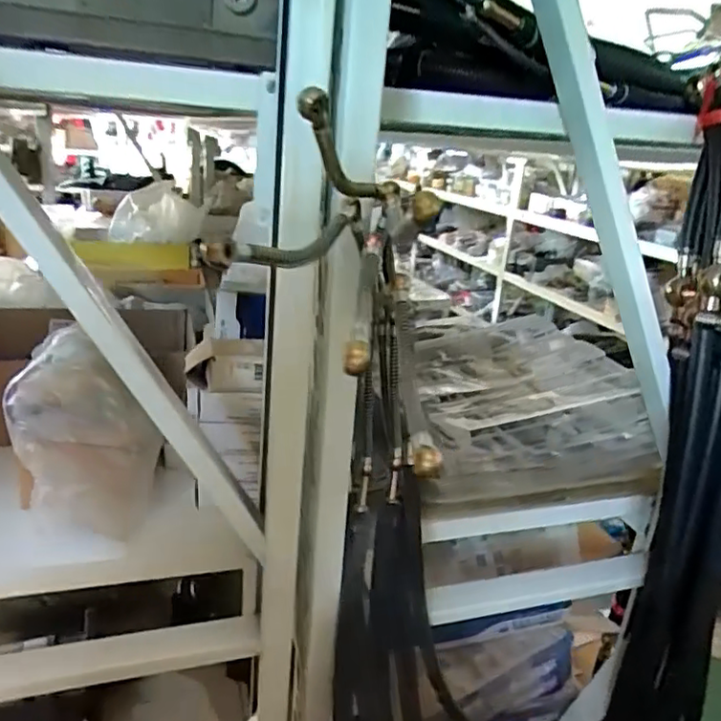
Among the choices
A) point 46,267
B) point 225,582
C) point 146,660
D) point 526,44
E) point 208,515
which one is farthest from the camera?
point 225,582

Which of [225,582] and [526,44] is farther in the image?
[225,582]

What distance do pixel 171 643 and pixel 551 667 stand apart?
1.458 feet

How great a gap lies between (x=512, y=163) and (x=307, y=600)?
2565 millimetres

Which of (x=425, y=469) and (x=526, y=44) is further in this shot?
(x=526, y=44)

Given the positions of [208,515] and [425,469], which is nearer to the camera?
[425,469]

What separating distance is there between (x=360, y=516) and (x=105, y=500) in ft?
0.684

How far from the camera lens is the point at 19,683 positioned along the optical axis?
45.3 cm

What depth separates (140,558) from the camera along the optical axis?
0.501 meters

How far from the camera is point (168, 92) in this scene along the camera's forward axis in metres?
0.372

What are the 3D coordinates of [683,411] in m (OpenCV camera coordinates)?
(0.259, 0.041, 0.496)

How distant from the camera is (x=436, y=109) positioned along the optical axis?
1.383 feet

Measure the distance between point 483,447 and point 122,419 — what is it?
315 mm

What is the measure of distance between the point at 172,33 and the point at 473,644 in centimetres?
67.6

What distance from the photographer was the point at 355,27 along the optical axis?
1.112 ft

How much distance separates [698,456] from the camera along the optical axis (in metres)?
0.498

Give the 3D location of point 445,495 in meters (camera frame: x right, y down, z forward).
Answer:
(0.077, 0.123, 0.563)

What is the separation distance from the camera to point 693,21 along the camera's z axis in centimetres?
170.3

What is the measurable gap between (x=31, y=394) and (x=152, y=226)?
29.02 inches

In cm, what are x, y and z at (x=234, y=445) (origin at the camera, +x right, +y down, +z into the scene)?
(-11.2, 7.5, 55.0)

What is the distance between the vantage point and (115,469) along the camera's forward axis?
52.0cm

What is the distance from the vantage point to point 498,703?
687mm

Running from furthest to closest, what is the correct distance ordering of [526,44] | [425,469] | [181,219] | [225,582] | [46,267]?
[181,219] → [225,582] → [526,44] → [46,267] → [425,469]
